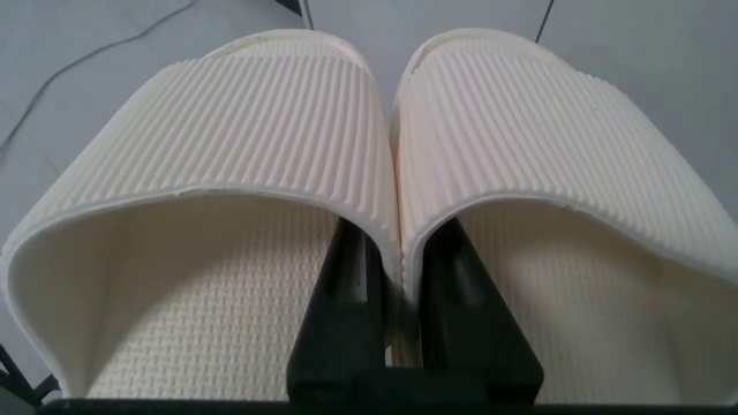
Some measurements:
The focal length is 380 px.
The 3D distance between the spot at pixel (x=115, y=102) and the spot at pixel (x=108, y=103) comes to 1.6 centimetres.
The distance from the camera to the spot at pixel (x=476, y=42) is 17.1 centimetres.
The spot at pixel (x=67, y=53) appears at a camera distance of 103.3 centimetres.
Between the spot at pixel (x=364, y=90) and the spot at pixel (x=476, y=42), the distance is 7.0 centimetres.
The distance from the camera to the spot at pixel (x=227, y=34) comes out to 98.2 centimetres.
The camera sees the spot at pixel (x=364, y=90) at a depth of 13.7 centimetres.
For the spot at pixel (x=72, y=27) versus the spot at pixel (x=108, y=103), closer to the camera is the spot at pixel (x=108, y=103).
The actual distance between the spot at pixel (x=67, y=53) and the spot at pixel (x=227, y=34) is close to 46.3 centimetres.
